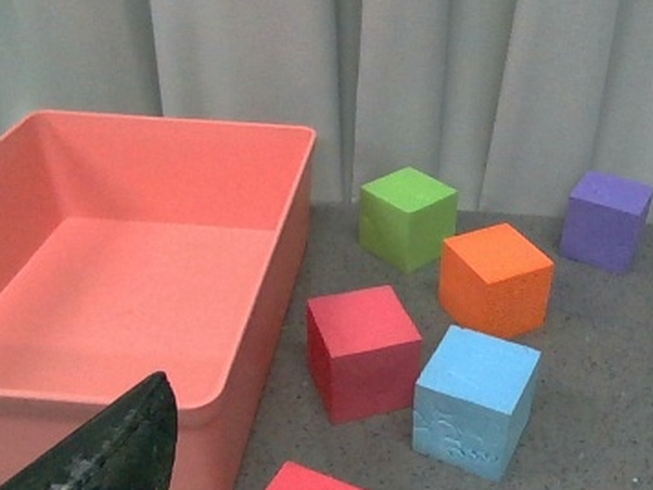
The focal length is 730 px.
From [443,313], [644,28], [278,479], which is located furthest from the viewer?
[644,28]

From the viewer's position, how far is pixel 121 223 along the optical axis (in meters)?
0.692

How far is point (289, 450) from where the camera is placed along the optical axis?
17.99 inches

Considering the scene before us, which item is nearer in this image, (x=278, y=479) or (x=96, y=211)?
(x=278, y=479)

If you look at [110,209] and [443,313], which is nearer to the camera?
[443,313]

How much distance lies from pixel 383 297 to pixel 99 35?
0.385m

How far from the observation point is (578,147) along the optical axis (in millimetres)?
663

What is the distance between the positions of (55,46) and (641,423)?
0.582 metres

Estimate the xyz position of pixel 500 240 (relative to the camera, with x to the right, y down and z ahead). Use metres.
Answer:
(0.135, -0.003, 0.554)

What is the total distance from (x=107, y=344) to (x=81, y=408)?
19.6cm

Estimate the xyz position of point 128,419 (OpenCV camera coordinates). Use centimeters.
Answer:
(-2.3, 2.1, 8.9)

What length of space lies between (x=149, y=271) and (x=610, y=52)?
43.7cm

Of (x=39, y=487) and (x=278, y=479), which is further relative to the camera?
(x=278, y=479)

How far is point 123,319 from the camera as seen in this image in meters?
0.575

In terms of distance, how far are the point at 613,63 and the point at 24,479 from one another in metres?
0.658

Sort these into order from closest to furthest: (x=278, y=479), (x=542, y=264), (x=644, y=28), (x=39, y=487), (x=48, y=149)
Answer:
(x=39, y=487), (x=278, y=479), (x=542, y=264), (x=644, y=28), (x=48, y=149)

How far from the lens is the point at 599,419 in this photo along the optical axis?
1.548 ft

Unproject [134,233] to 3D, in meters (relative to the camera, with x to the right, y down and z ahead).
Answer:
(-0.170, -0.010, 0.680)

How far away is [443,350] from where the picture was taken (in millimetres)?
446

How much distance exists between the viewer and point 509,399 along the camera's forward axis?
0.407 metres

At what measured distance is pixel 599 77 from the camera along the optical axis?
62.8 centimetres

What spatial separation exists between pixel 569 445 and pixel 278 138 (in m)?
0.345

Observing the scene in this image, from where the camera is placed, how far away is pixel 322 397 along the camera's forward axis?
48.5 cm
